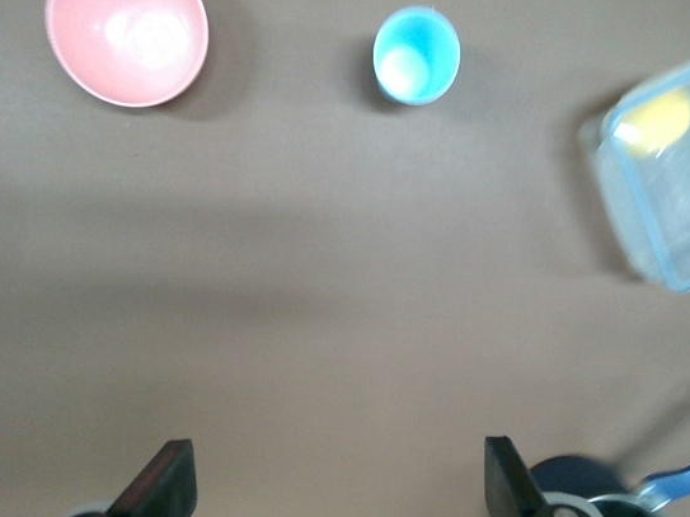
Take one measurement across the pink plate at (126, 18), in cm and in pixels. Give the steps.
True size ≈ 14.0 cm
Edges: (47, 32), (207, 32)
Apparent size = 207 − 47 = 160 px
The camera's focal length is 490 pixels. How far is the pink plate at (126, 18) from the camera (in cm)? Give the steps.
Depth = focal length × true size / apparent size = 490 × 14.0 / 160 = 42.9 cm
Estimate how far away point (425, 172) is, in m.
0.519
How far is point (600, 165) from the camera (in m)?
0.491
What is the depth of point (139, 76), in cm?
47.2
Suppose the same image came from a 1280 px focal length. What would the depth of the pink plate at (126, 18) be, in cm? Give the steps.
Depth = focal length × true size / apparent size = 1280 × 14.0 / 160 = 112.0 cm
